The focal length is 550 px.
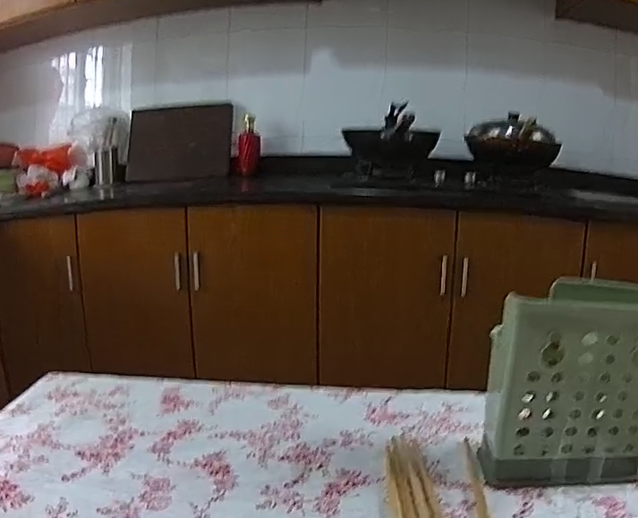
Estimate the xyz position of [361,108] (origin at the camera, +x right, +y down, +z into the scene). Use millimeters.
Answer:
(144, -559, 1989)

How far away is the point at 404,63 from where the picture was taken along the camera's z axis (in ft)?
6.385

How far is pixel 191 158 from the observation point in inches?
79.49

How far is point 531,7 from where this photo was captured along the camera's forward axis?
1.852 metres

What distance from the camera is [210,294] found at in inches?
61.96

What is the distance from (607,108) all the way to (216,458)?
2.030 meters

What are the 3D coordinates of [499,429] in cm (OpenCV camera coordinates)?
(12.3, 11.4, 34.9)

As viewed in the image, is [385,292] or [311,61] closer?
[385,292]

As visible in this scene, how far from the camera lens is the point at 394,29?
6.328 ft

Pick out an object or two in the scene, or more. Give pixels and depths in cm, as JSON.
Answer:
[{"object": "pale green perforated utensil holder", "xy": [577, 386], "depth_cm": 33.4}, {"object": "floral tablecloth", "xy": [201, 507], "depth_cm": 33.5}]

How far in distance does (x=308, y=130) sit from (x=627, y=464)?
5.947 ft

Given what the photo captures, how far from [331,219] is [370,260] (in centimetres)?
15.6

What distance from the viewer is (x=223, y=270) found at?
5.114 ft

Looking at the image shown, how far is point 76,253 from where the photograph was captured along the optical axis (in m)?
1.597

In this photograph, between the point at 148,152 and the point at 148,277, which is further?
the point at 148,152

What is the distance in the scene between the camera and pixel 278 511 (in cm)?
33.0

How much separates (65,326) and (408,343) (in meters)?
1.082

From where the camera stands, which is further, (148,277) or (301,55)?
(301,55)
